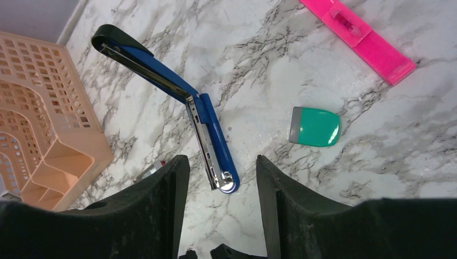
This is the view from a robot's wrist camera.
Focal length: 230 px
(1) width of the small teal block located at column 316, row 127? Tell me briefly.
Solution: 52 mm, roughly.
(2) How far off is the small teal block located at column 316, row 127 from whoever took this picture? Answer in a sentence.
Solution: The depth is 259 mm.
